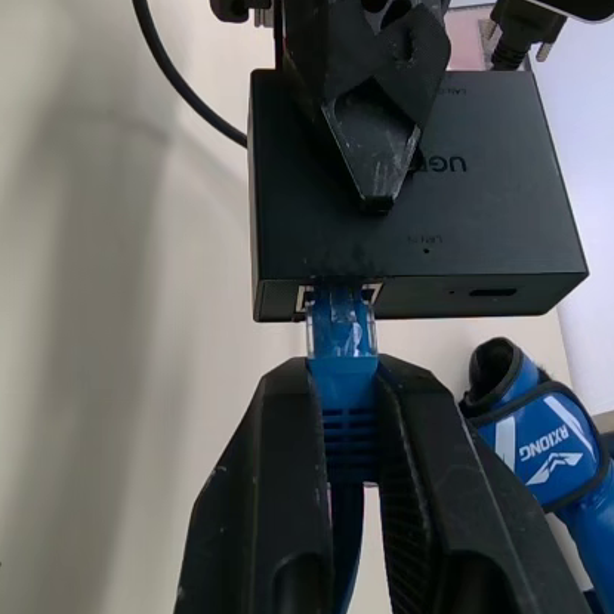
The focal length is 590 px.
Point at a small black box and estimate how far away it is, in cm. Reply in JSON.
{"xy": [477, 237], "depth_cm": 9.9}
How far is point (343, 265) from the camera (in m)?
0.095
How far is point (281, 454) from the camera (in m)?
0.069
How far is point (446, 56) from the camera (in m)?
0.112
